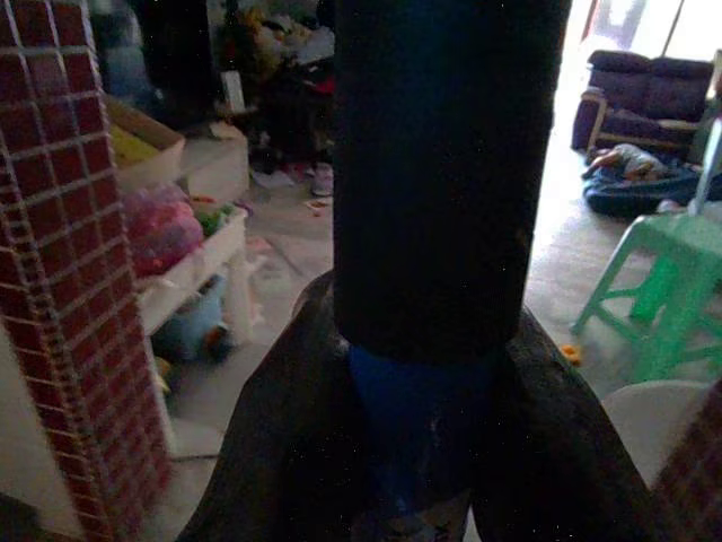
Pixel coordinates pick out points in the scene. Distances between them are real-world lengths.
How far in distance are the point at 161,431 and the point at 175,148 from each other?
2.082ft

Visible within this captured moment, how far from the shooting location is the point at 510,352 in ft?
0.210

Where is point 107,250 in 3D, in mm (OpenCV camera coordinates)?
(-344, -21, 626)

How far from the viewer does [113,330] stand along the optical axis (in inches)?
26.22

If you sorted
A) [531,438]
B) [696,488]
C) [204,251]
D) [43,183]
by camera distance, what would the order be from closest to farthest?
1. [531,438]
2. [43,183]
3. [696,488]
4. [204,251]

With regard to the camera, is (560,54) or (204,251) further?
(204,251)

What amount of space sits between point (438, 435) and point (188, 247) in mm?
943

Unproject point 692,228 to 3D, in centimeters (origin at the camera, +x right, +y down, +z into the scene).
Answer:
(86.8, -9.6, 120.8)

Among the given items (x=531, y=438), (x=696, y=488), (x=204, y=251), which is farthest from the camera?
(x=204, y=251)

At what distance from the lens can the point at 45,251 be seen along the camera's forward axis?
0.521 metres

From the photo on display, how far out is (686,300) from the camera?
1124mm

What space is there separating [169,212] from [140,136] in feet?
1.094

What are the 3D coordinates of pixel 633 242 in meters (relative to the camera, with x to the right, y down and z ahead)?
(0.747, -0.064, 1.262)

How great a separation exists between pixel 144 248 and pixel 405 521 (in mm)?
896

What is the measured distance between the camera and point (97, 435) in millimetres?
667

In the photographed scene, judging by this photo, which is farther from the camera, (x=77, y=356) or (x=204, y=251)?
(x=204, y=251)

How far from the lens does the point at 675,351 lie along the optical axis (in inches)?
45.73

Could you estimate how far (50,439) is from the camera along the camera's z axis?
656mm

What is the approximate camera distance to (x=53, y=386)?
1.929 ft

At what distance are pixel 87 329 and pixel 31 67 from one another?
31.9cm

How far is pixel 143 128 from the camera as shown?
1109mm

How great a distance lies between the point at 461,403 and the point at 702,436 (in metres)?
0.784
